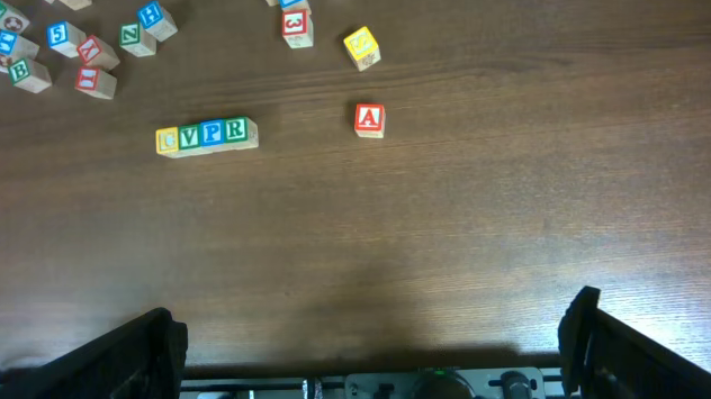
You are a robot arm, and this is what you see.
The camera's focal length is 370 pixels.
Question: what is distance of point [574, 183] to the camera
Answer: ~396 millimeters

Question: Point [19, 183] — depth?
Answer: ~506 millimeters

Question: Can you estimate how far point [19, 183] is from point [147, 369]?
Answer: ~605 millimeters

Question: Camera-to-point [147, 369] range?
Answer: ~81 millimeters

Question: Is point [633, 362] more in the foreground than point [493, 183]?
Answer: yep

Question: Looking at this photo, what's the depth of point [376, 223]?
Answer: ~425 millimeters

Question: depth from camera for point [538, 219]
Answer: ~398 millimeters

